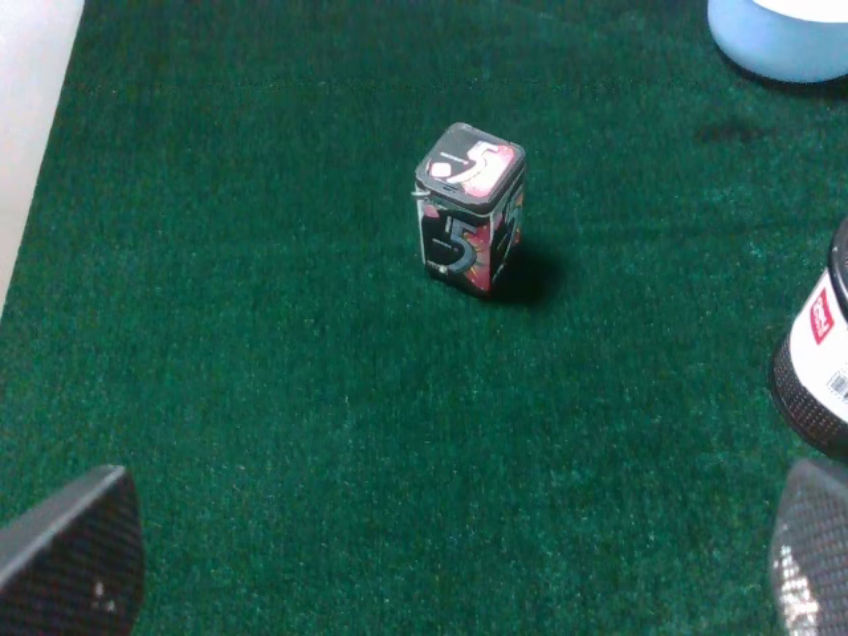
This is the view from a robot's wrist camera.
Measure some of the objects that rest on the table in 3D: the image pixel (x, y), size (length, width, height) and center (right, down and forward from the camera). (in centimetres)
1. black gum box: [469, 190]; [4.4, 4.4, 8.0]; [2.5, -4.9, 41.2] cm

